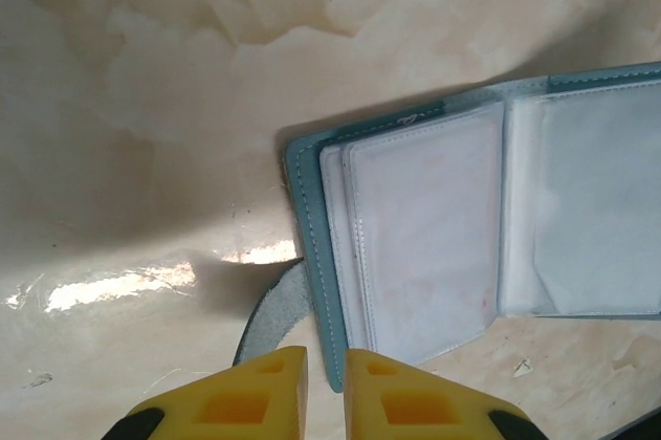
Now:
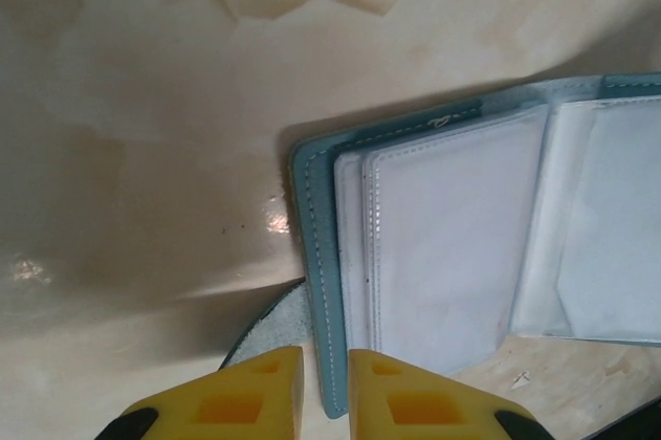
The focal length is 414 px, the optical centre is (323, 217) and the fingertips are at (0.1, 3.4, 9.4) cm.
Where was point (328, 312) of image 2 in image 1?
[325, 287]
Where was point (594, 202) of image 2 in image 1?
[557, 186]
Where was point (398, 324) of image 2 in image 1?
[387, 298]
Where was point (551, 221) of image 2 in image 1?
[521, 206]
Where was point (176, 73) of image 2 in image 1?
[192, 89]
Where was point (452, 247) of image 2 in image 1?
[429, 228]
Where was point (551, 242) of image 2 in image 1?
[525, 226]
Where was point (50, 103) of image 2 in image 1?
[101, 113]
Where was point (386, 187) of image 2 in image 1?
[363, 173]
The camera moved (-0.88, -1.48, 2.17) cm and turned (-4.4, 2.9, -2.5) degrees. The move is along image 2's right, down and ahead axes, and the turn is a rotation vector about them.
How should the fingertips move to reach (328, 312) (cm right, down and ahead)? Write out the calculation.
In image 1: (325, 287)
Lens distortion: small
With the camera's turn undone = (325, 287) rotated by (4.4, -2.9, 2.5) degrees = (302, 254)
Parallax in y = 254 - 312 = -58 px
Pixels from centre = 254 - 217 = 37 px
Depth = (focal length · move down - pixels from centre · move ahead) / parallax = (414 · (-1.48) - 37 · 2.17) / (-58) = (-612.72 - 80.29) / (-58) = -693.01 / (-58) = 11.9 cm
Right of the camera = (x - centre x) · depth / focal length = (328 - 323) · 11.9 / 414 = 0.1 cm
Down from the camera = (y - centre y) · depth / focal length = (312 - 217) · 11.9 / 414 = 2.7 cm
From the fingertips = (right, down, depth) - fingertips = (0.1, 2.7, 11.9) - (0.1, 3.4, 9.4) = (0.0, -0.7, 2.5) cm
Would the fingertips close on that exact spot? no
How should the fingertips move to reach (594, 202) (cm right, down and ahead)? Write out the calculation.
In image 1: (557, 186)
Lens distortion: small
With the camera's turn undone = (557, 186) rotated by (4.4, -2.9, 2.5) degrees = (534, 165)
Parallax in x = 534 - 594 = -60 px
Pixels from centre = 534 - 323 = 211 px
Depth = (focal length · move right - pixels from centre · move ahead) / parallax = (414 · (-0.88) - 211 · 2.17) / (-60) = (-364.32 - 457.87) / (-60) = -822.19 / (-60) = 13.7 cm
Right of the camera = (x - centre x) · depth / focal length = (594 - 323) · 13.7 / 414 = 9.0 cm
Down from the camera = (y - centre y) · depth / focal length = (202 - 217) · 13.7 / 414 = -0.5 cm
From the fingertips = (right, down, depth) - fingertips = (9.0, -0.5, 13.7) - (0.1, 3.4, 9.4) = (8.9, -3.9, 4.3) cm
Would the fingertips close on that exact spot? no
